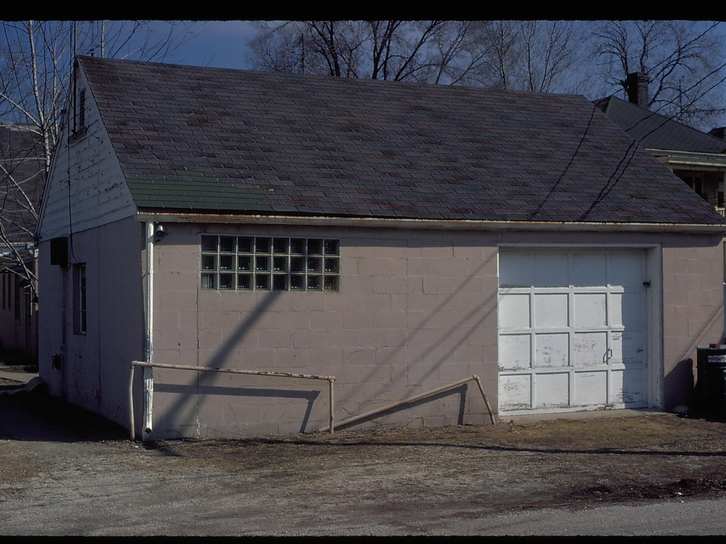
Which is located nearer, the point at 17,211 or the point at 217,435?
the point at 217,435

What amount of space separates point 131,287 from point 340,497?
4.72m

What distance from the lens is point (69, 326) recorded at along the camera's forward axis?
1395cm

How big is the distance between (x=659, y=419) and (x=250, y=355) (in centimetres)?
614

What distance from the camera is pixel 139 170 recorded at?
10.5 m

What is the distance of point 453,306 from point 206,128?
4490 millimetres

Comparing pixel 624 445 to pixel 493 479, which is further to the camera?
pixel 624 445

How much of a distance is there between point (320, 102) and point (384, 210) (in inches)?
136

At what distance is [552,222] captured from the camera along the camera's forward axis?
11657mm

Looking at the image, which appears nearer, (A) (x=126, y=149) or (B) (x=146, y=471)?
(B) (x=146, y=471)

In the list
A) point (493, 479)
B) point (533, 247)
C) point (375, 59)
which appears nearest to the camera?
point (493, 479)

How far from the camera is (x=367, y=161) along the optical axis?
1210cm

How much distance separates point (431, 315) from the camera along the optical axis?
11.3 meters

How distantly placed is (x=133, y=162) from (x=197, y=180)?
2.87 ft

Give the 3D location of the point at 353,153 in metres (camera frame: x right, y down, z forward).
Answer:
(-0.15, -1.82, 12.26)

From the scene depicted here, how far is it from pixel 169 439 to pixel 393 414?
304 cm

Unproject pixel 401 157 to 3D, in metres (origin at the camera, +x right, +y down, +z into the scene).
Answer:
(0.60, -1.78, 12.46)

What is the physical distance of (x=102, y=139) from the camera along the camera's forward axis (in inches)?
466

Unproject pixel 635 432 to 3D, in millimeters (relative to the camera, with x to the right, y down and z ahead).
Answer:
(3709, 2188, 10884)

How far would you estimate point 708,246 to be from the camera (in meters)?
12.7

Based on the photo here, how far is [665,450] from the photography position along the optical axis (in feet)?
31.7

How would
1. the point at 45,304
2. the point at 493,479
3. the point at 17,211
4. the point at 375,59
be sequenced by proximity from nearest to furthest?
the point at 493,479 < the point at 45,304 < the point at 17,211 < the point at 375,59

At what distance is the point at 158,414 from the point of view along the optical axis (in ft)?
33.1
